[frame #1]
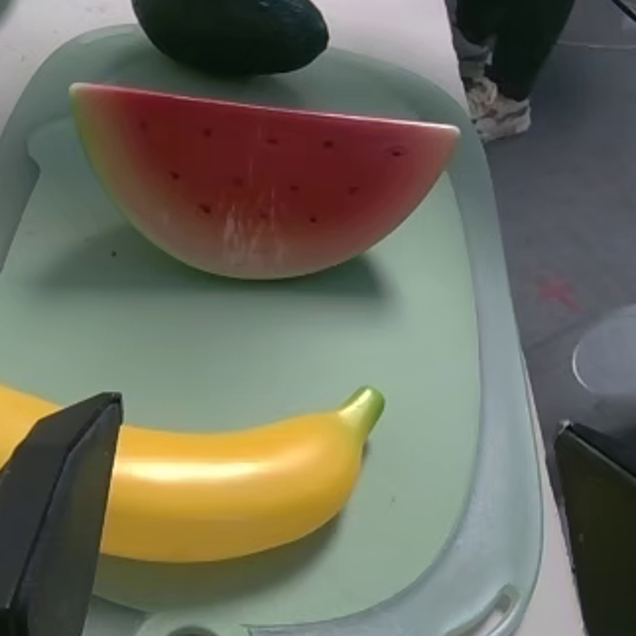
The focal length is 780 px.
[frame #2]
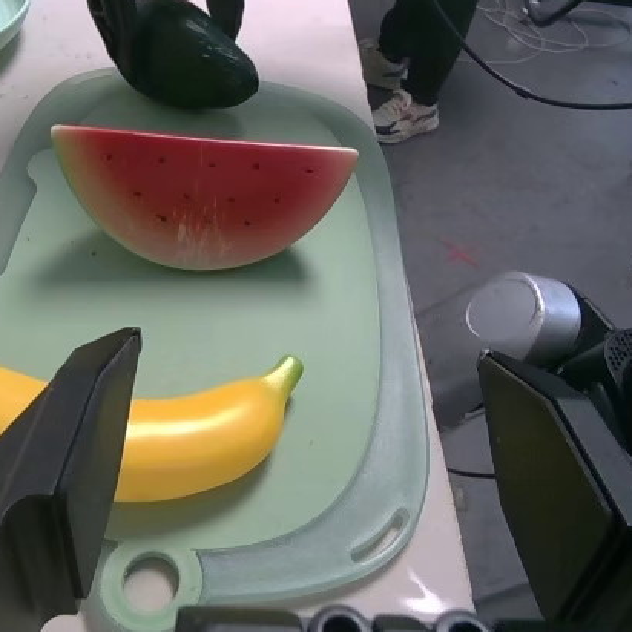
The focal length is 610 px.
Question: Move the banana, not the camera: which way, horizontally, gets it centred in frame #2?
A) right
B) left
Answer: A) right

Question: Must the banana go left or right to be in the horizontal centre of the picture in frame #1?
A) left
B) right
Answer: B) right

